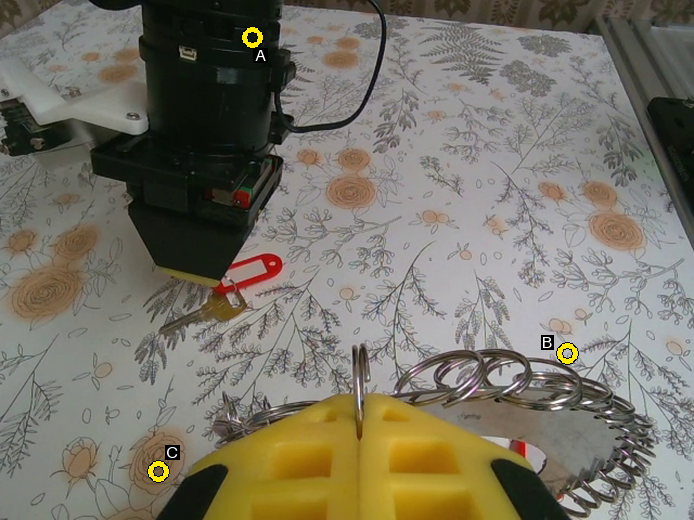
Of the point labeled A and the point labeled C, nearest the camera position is the point labeled A.
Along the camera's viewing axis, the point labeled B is 25.0 cm out.
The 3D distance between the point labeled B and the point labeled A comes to 23.7 cm.
